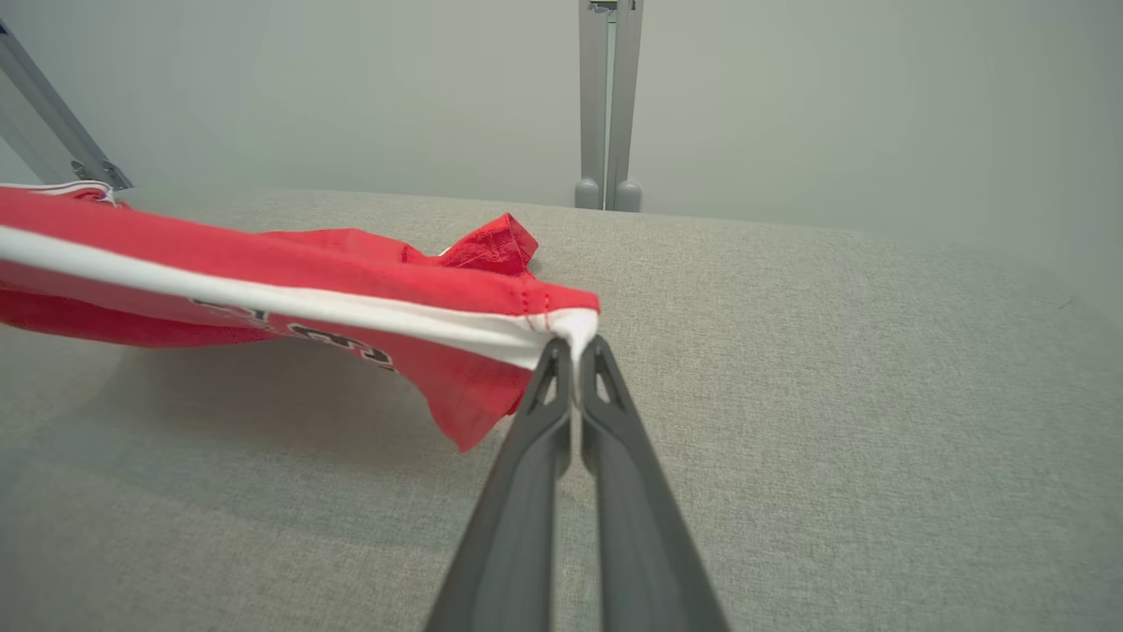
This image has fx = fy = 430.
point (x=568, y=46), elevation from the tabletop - 4.9 centimetres
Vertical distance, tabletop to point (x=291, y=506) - 0.0 centimetres
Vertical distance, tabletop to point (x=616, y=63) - 3.0 centimetres
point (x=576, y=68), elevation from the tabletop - 2.4 centimetres
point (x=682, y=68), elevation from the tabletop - 3.0 centimetres
